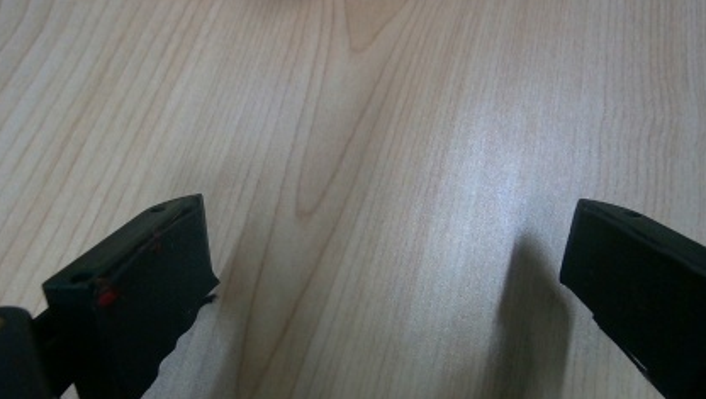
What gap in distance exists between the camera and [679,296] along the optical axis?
0.198ft

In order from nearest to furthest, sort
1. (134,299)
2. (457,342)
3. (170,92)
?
(134,299)
(457,342)
(170,92)

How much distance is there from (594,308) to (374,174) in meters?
0.06

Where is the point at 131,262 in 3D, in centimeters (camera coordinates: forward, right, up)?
(6.1, -3.7, -1.0)

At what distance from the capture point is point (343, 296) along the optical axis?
0.327 ft

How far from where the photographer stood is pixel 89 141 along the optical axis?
115mm

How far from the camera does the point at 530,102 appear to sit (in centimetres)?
11.7

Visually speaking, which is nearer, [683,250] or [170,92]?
[683,250]

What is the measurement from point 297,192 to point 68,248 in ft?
0.22

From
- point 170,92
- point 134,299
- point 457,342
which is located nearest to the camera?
point 134,299

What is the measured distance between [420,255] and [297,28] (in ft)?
0.29

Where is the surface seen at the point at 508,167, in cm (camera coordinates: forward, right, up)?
(11.1, 4.7, 1.0)

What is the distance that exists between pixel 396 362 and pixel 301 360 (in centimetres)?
2.5

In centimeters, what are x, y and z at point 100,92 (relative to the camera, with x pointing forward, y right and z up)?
(12.0, -8.3, 3.5)

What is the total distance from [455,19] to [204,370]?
0.13m

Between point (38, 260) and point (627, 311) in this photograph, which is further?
point (38, 260)

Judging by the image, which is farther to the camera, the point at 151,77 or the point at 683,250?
the point at 151,77

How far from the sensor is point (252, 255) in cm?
10.3

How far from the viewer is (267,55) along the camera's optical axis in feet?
0.41

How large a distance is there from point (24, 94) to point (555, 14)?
0.18 metres

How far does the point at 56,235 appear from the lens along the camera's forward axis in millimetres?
106

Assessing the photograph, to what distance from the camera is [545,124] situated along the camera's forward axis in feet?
0.38

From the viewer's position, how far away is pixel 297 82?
0.394ft
